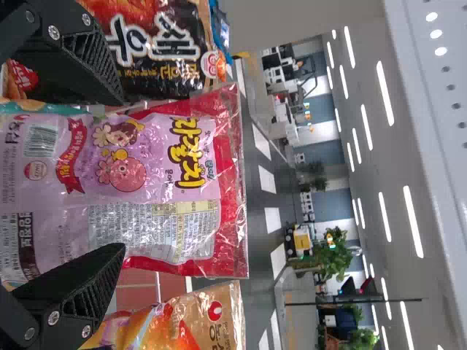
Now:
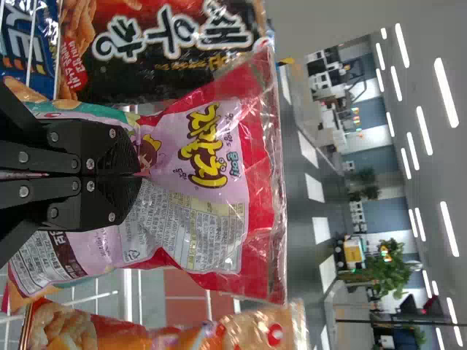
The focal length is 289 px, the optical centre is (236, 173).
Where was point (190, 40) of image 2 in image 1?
[143, 50]
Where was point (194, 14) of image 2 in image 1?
[146, 26]
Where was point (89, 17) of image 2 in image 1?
hidden
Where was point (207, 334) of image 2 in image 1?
[156, 313]
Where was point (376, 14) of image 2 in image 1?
[325, 17]
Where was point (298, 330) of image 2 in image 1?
[235, 306]
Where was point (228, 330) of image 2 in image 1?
[175, 309]
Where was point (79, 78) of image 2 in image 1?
[29, 78]
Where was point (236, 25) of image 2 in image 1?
[185, 39]
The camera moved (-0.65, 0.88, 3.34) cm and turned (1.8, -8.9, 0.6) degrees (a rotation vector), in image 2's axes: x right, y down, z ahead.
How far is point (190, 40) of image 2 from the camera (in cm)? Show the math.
Same point in image 1: (143, 50)
Lens distortion: small
Corrected for the turn = (143, 50) rotated by (-1.8, 8.9, -0.6) degrees = (190, 66)
Parallax in y = 66 - 40 = 26 px
Pixels from centre = 66 - 173 = -107 px
Depth = (focal length * move down - pixels from centre * move ahead) / parallax = (289 * 0.88 - (-107) * 3.34) / 26 = (254.32 - (-357.38)) / 26 = 611.7 / 26 = 23.5 cm
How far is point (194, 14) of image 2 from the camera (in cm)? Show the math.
Same point in image 1: (146, 26)
Lens distortion: small
Corrected for the turn = (146, 26) rotated by (-1.8, 8.9, -0.6) degrees = (193, 43)
Parallax in y = 43 - 14 = 29 px
Pixels from centre = 43 - 173 = -130 px
Depth = (focal length * move down - pixels from centre * move ahead) / parallax = (289 * 0.88 - (-130) * 3.34) / 29 = (254.32 - (-434.2)) / 29 = 688.52 / 29 = 23.7 cm
